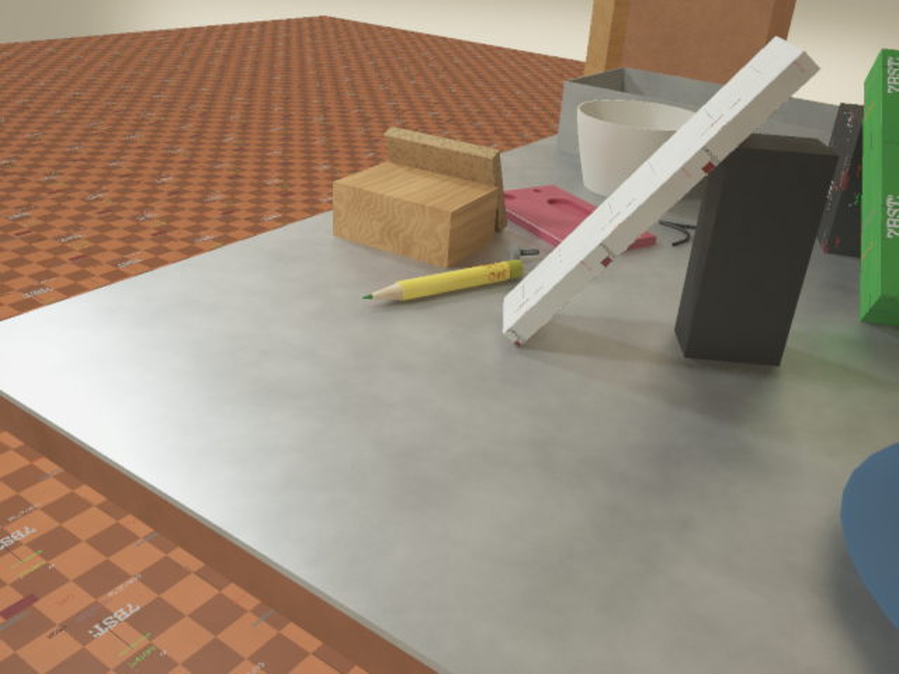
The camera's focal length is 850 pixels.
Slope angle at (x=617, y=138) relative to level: 80 deg
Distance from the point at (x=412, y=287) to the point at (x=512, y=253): 12.0 cm
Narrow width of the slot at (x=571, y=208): 2.7 cm
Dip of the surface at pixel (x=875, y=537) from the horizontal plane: 14 deg
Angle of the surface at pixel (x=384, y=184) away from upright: 90 deg
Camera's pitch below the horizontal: 27 deg
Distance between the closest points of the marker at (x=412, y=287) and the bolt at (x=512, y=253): 1.9 cm
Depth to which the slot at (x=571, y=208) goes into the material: 0.5 cm
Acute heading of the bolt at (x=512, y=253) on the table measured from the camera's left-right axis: 18 deg
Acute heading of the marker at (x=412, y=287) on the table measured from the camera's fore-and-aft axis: 56 deg
